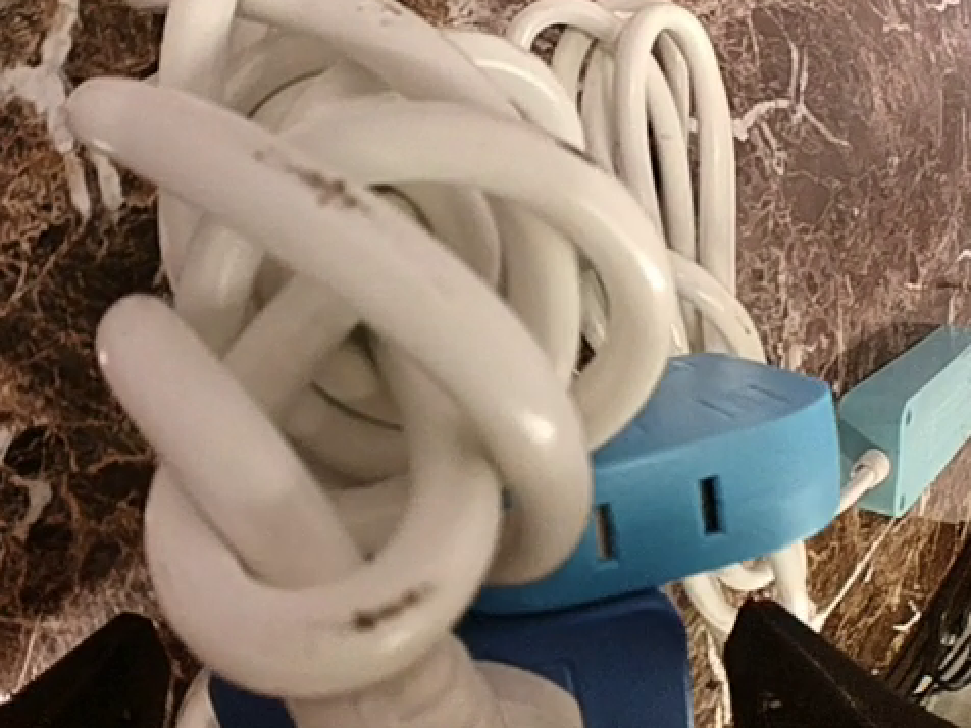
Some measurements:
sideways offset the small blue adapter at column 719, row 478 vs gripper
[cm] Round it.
Around 3 centimetres to the right.
